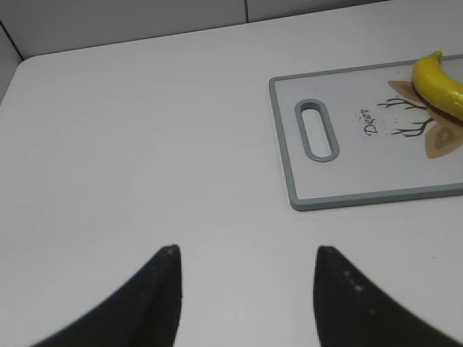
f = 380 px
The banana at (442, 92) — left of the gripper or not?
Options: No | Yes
No
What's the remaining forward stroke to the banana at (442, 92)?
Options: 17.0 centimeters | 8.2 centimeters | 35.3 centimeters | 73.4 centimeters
35.3 centimeters
